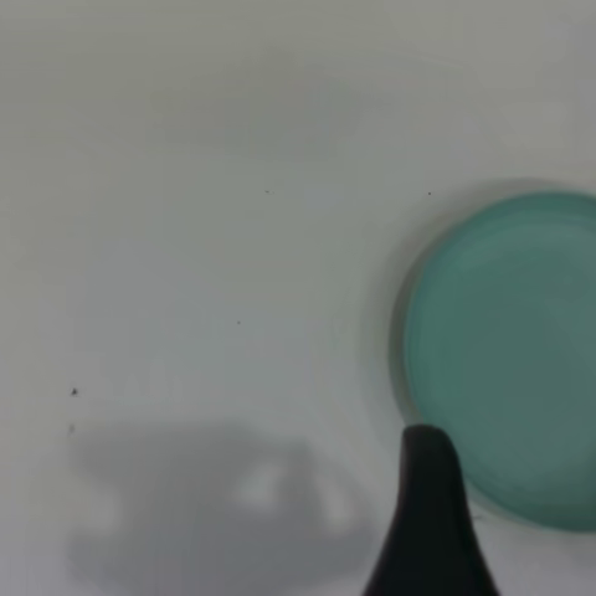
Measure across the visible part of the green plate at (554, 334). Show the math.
True size ≈ 19.9 cm
Edge pixels: (552, 191), (552, 525)
Apparent size = 525 - 191 = 334 px
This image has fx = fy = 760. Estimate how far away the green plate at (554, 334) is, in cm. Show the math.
Distance = focal length × true size / apparent size = 760 × 19.9 / 334 = 45.3 cm
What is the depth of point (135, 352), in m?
0.437
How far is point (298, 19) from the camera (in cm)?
49.8
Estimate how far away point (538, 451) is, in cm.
45.0
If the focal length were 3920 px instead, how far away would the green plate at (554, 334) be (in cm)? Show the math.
Distance = focal length × true size / apparent size = 3920 × 19.9 / 334 = 233.6 cm
